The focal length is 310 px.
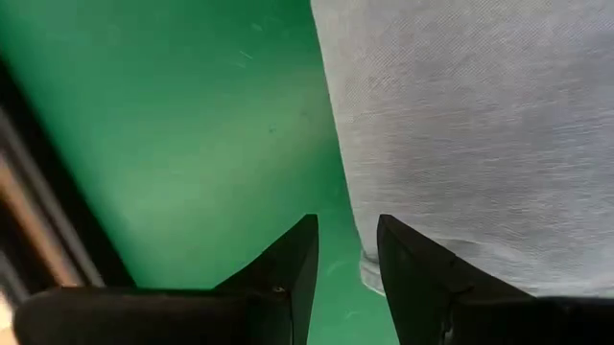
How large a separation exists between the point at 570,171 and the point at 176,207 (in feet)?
0.68

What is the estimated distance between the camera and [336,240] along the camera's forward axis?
0.581 feet

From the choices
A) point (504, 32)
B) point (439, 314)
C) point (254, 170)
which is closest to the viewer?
point (439, 314)

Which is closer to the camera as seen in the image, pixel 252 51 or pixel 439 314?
pixel 439 314

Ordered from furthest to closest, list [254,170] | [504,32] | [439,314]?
1. [254,170]
2. [504,32]
3. [439,314]

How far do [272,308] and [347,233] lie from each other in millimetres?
132

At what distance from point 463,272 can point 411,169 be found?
3.80 inches

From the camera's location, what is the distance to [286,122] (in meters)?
0.17

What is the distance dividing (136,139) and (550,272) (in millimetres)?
236

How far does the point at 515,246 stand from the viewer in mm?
154

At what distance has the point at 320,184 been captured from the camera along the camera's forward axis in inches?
6.80

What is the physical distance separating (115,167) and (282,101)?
0.11 m

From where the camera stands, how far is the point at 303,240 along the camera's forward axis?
83 millimetres

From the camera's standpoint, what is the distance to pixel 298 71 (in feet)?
0.54

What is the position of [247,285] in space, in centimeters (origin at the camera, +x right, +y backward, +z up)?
(-1.2, -6.0, -2.1)

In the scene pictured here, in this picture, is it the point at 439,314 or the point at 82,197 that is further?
the point at 82,197

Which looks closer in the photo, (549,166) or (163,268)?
(549,166)

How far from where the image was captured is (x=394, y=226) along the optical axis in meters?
0.09

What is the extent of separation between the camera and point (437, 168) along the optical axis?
15.3 centimetres

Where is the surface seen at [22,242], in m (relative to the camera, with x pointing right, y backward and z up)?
(-0.189, -0.202, -0.044)

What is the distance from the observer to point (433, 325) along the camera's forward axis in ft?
0.21

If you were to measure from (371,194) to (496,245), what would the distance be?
0.07m

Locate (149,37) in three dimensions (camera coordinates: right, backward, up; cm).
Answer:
(-9.0, -17.3, 7.7)
